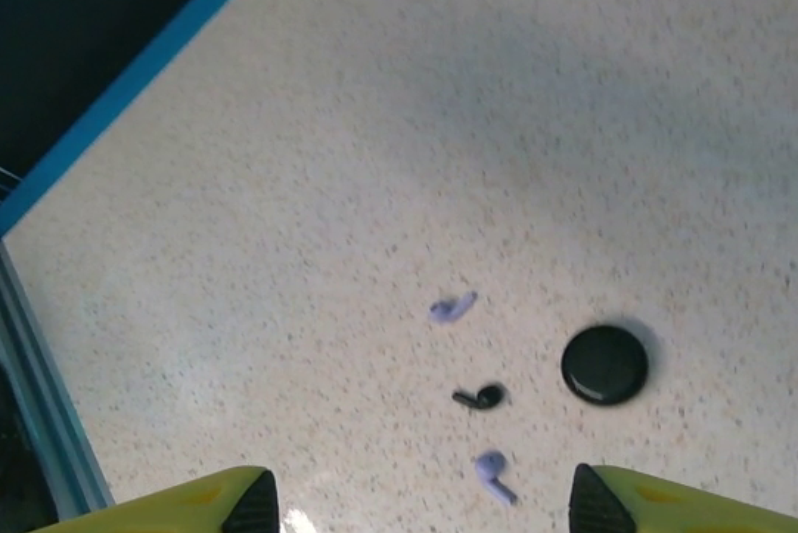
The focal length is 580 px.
Relative to the black earbud seen at 483,399, the gripper is on the left.
With respect to the round black puck seen at 602,363, the fingertips show up on the left side of the frame.
